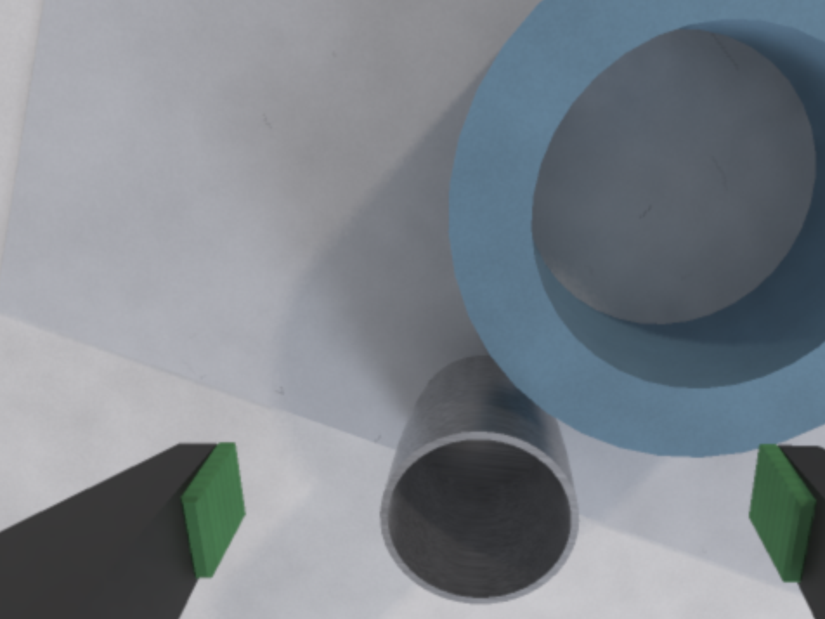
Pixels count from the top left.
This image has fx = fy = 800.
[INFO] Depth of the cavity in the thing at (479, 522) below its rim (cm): 5
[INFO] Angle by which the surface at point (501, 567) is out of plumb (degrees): 1
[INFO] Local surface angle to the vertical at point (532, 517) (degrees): 2
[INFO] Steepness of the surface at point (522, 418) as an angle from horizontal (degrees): 89
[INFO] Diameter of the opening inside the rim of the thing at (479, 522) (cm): 4
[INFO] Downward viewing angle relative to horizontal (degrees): 72
